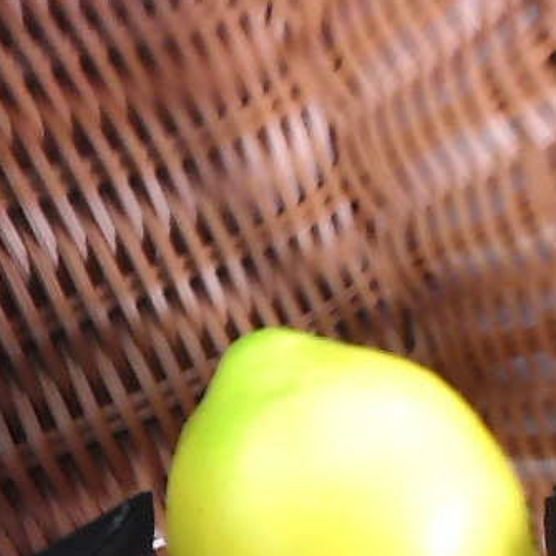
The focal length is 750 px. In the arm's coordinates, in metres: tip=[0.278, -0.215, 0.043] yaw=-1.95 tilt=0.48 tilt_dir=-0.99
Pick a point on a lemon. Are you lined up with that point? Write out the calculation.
Lemon: pixel (357, 546)
Going straight down, the gripper lands at: (352, 515)
Gap right in the picture ≈ -0.008 m
Gap up in the picture ≈ 0.001 m
Picture right, in the arm's axes = (cos(yaw), sin(yaw)) = (cos(-1.95), sin(-1.95)) = (-0.370, -0.929)
Picture up, in the arm's axes = (-sin(yaw), cos(yaw)) = (0.929, -0.370)
Move = gap right · picture right + gap up · picture up = -0.008 · (-0.370, -0.929) + 0.001 · (0.929, -0.370) = (0.004, 0.007) m
Target = tip + move = (0.278, -0.215) + (0.004, 0.007) = (0.282, -0.208) m
Distance to move = √(0.004² + 0.007²) = 0.008 m
Lined up (within 0.02 m)? 0.008 < 0.02, so yes
